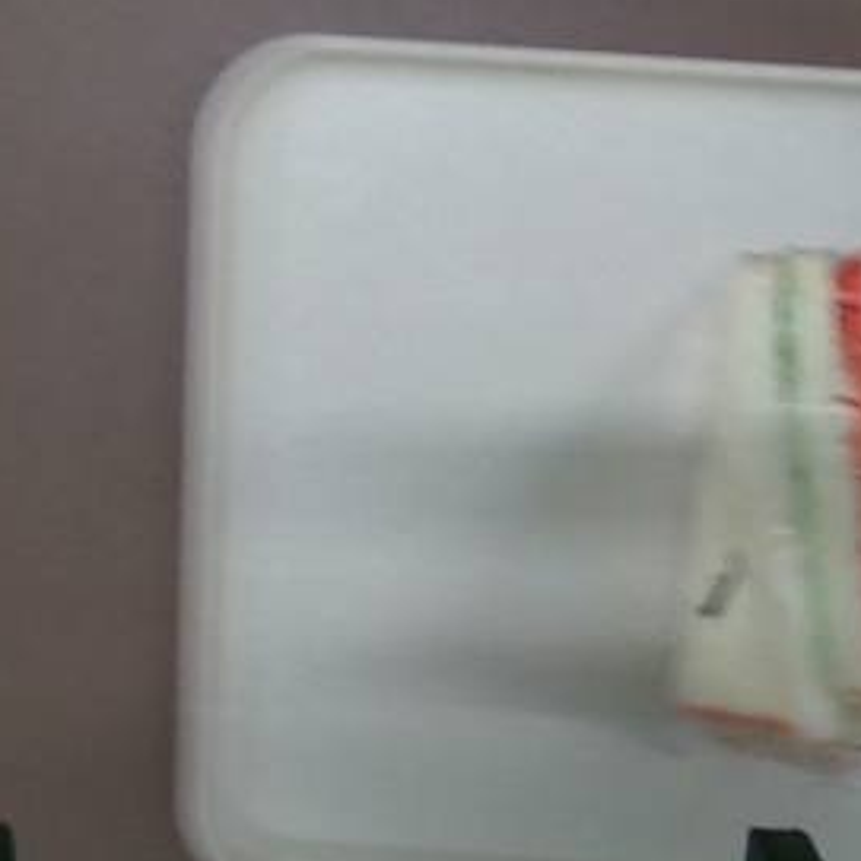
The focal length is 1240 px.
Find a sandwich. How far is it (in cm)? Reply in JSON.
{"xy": [814, 516], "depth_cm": 34.6}
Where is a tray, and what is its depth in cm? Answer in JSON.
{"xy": [411, 468], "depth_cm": 36.7}
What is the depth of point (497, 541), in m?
0.37
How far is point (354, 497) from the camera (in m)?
0.37
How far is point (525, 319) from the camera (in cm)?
35.7
